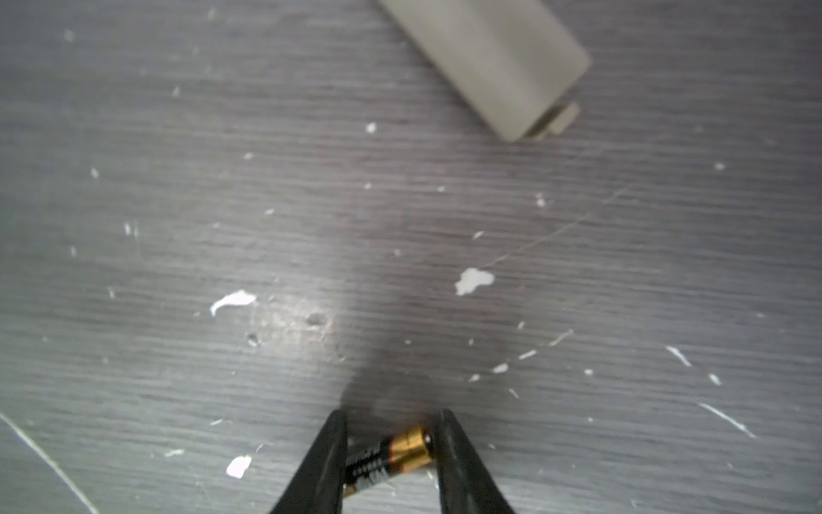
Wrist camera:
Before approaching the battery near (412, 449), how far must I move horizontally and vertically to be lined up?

The move is 0.7 centimetres to the right and 0.5 centimetres down.

